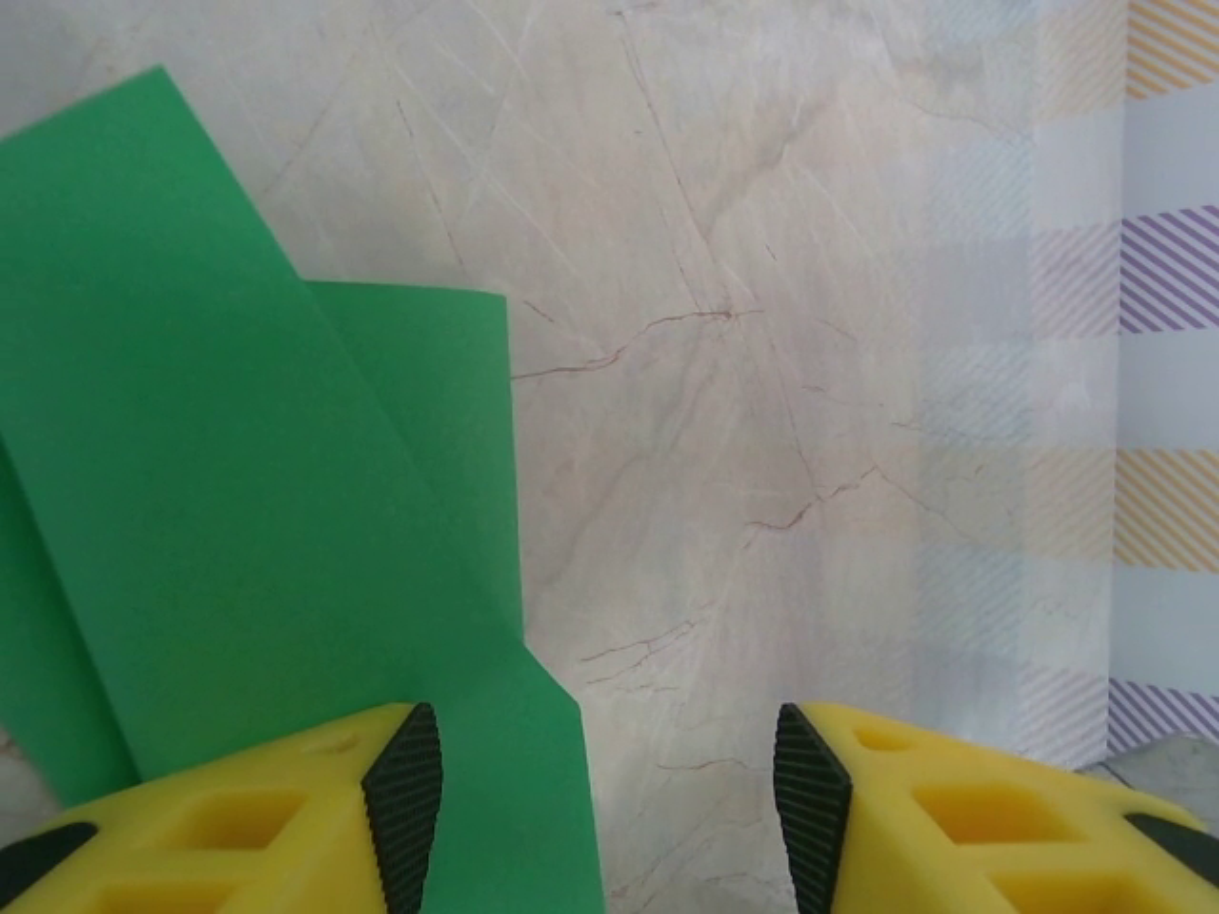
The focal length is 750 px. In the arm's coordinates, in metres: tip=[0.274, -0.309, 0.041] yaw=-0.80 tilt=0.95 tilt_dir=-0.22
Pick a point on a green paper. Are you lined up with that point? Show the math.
Green paper: at (242, 524)
Spot straight below the gripper: (499, 709)
Gap right in the image ≈ -0.036 m
Gap up in the image ≈ 0.028 m
Image right, in the arm's axes = (cos(yaw), sin(yaw)) = (cos(-0.80), sin(-0.80)) = (0.697, -0.717)
Image up, in the arm's axes = (-sin(yaw), cos(yaw)) = (0.717, 0.697)
Move = gap right × image right + gap up × image up = -0.036 × (0.697, -0.717) + 0.028 × (0.717, 0.697) = (-0.005, 0.045) m
Goal = tip + move = (0.274, -0.309) + (-0.005, 0.045) = (0.269, -0.264) m
Distance to move = √((-0.005)² + 0.045²) = 0.045 m
Lined up (within 0.02 m)? 0.045 ≥ 0.02, so no
